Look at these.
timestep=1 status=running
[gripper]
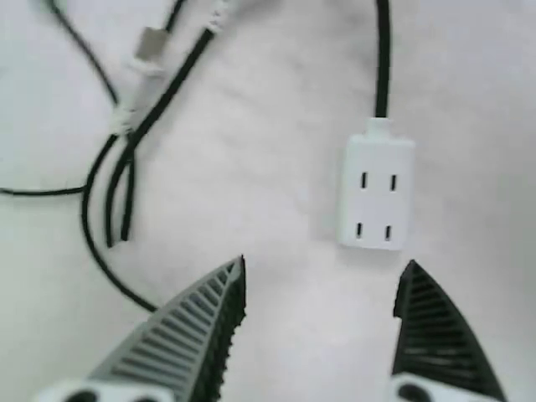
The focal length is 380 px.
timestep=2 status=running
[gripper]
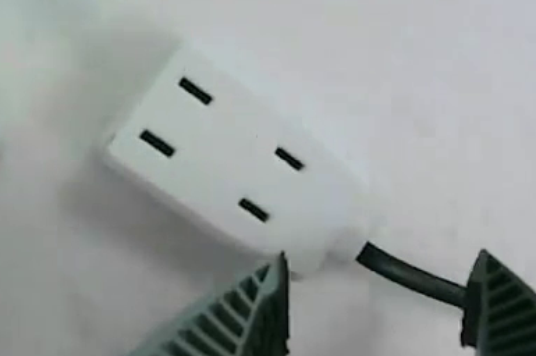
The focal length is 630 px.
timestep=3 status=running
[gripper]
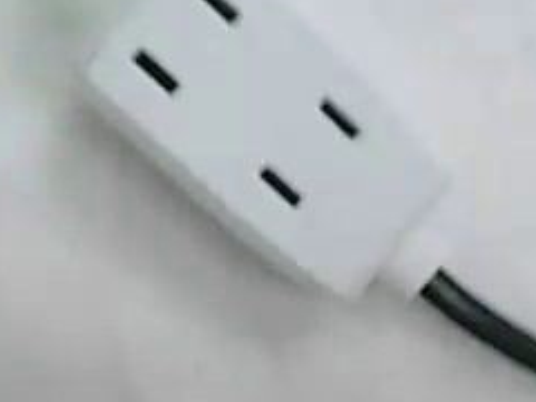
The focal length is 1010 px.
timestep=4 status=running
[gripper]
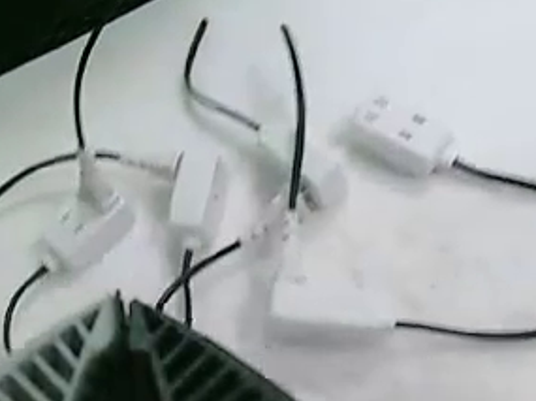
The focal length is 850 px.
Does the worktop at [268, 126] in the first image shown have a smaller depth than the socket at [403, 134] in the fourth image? Yes.
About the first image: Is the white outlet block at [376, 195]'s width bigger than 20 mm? Yes.
